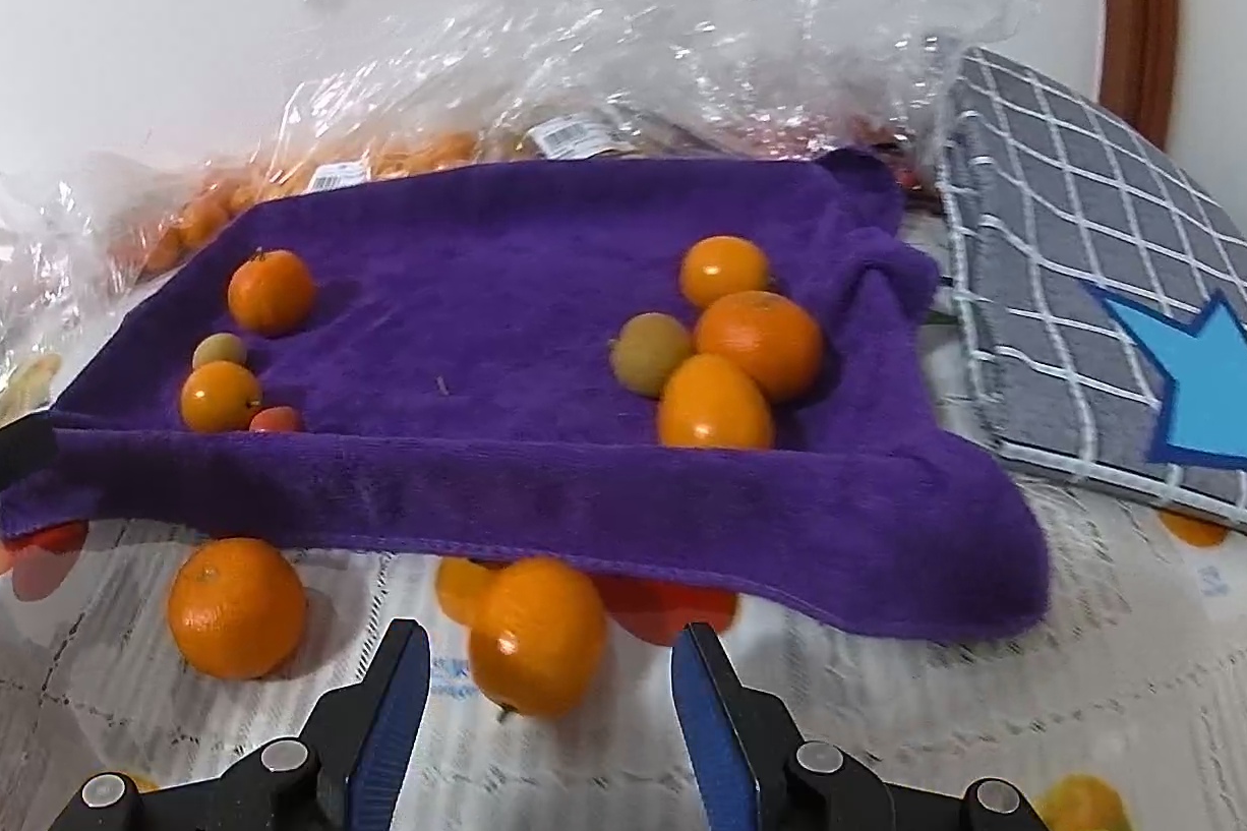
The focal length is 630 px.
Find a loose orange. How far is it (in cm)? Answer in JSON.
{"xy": [536, 636], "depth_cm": 12.8}
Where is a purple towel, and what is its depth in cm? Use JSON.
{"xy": [496, 274], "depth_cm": 27.8}
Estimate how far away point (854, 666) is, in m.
0.135
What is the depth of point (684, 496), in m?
0.143
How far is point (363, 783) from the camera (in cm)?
7.4
